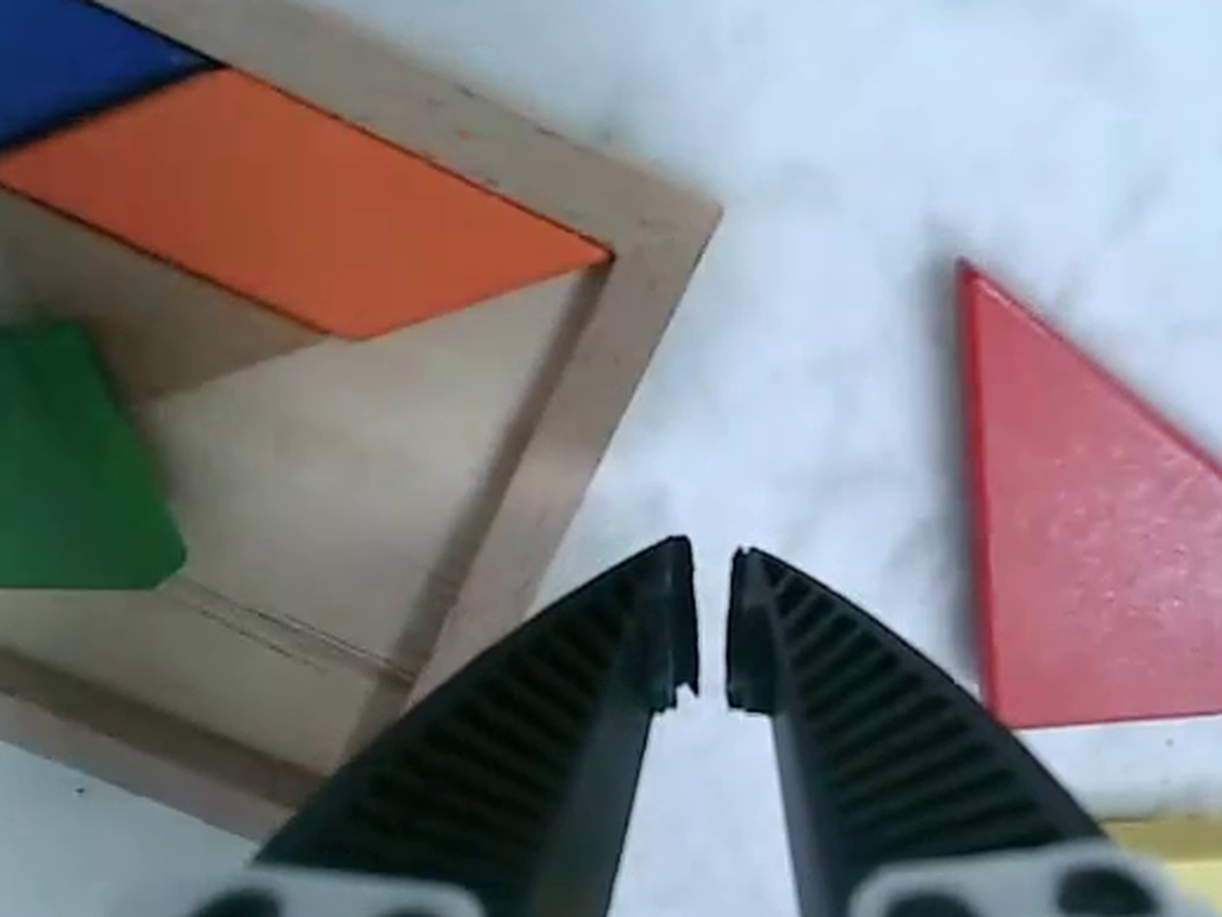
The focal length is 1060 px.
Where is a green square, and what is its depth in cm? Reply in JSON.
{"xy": [74, 516], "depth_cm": 13.8}
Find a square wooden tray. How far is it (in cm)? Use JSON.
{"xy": [377, 497], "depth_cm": 14.6}
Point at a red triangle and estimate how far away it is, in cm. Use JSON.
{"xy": [1147, 591], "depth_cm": 14.0}
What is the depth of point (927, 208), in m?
0.130
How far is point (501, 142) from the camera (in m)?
0.120
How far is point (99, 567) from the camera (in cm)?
14.1
